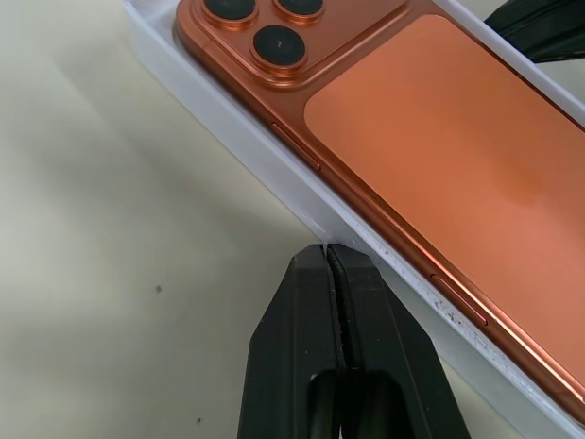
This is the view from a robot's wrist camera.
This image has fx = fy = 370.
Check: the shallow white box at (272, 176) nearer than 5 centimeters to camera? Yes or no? No.
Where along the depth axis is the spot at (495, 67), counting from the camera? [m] Approximately 0.109 meters.
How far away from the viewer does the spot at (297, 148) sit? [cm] Approximately 9.0 centimeters.
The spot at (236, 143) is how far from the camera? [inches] Approximately 4.0 inches.
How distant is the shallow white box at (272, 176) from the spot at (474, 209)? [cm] Approximately 5.1 centimeters.
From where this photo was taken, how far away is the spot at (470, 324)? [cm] Approximately 8.4 centimeters.
